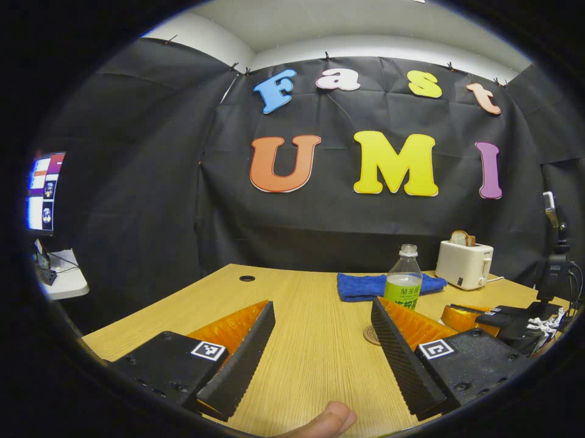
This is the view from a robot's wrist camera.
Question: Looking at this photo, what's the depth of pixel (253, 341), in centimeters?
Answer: about 9.0 cm

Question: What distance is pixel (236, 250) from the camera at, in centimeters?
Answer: about 73.6 cm

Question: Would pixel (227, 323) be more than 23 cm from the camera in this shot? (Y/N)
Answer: N

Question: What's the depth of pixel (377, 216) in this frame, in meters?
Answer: about 0.603 m

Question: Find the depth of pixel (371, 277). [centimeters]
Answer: about 51.9 cm

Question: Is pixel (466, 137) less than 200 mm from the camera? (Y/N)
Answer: N

